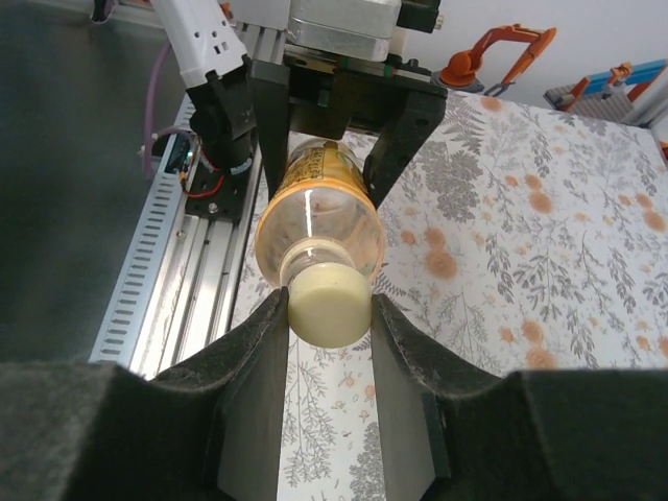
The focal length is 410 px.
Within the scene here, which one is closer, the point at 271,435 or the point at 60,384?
the point at 60,384

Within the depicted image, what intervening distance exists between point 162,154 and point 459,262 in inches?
16.90

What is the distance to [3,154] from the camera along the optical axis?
0.511m

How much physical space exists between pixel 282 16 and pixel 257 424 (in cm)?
76.9

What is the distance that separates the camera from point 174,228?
505 millimetres

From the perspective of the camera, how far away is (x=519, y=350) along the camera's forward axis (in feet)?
1.661

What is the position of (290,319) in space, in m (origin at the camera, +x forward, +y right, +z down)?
(0.140, -0.015, 0.024)

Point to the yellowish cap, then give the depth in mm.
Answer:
(329, 305), 136 mm

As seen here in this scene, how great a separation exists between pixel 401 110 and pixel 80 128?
0.511 metres

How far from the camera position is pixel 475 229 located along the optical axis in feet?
1.930

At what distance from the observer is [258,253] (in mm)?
188

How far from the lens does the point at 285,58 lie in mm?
213

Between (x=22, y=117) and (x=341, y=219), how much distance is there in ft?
1.907

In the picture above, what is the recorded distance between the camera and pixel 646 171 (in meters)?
0.722

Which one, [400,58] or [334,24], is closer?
[334,24]

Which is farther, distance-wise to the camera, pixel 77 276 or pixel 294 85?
pixel 77 276

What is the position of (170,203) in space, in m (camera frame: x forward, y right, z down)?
(0.521, -0.211, -0.058)

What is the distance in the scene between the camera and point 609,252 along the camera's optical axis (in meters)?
0.613
